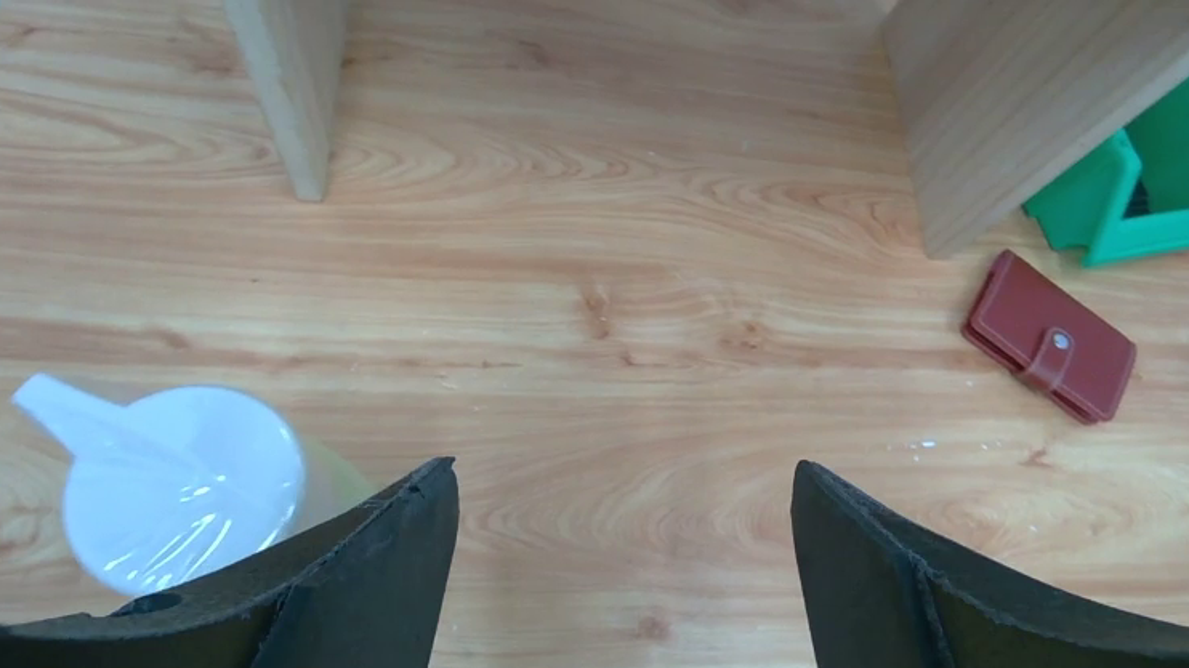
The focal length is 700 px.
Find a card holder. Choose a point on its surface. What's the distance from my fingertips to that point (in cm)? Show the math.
Where the fingertips would meet: pixel (622, 472), depth ≈ 14.9 cm
Card holder: pixel (1034, 329), depth ≈ 42.9 cm
Ahead = object depth − fingertip depth = 42.9 − 14.9 = 28.0 cm
Right of the fingertips ≈ 25.4 cm
Down from the fingertips ≈ -5.6 cm
Straight-line distance = √(ahead² + right² + down²) = √(28.0² + 25.4² + (-5.6)²) = 38.2 cm
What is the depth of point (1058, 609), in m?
0.075
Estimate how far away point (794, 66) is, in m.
0.481
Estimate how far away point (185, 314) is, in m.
0.335
